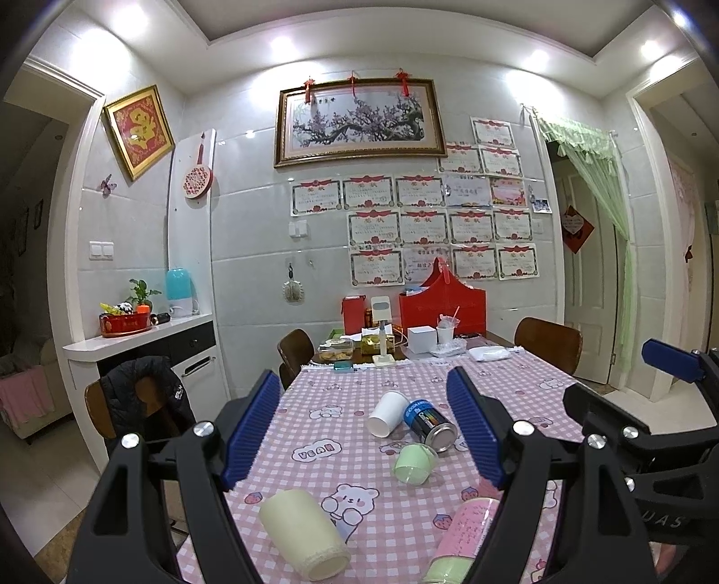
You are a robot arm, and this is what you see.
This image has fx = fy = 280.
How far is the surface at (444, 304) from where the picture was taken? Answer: Somewhere near 124.0 cm.
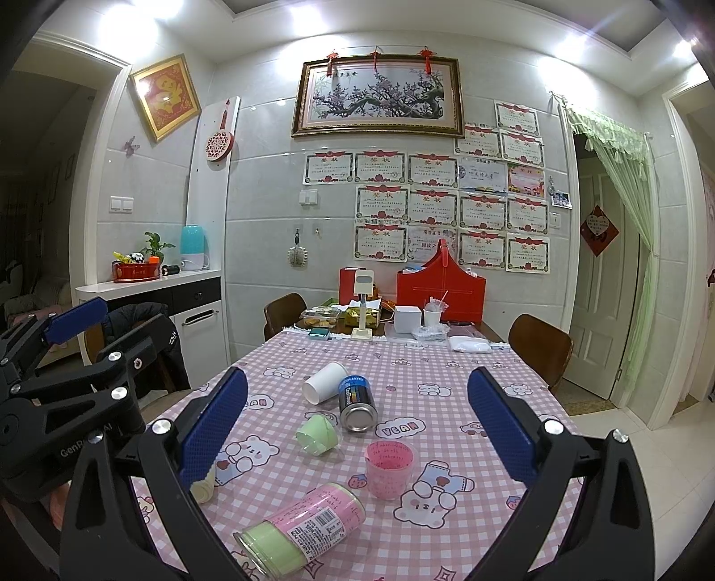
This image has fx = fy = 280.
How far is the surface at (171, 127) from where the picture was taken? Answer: Somewhere near 125.4 cm.
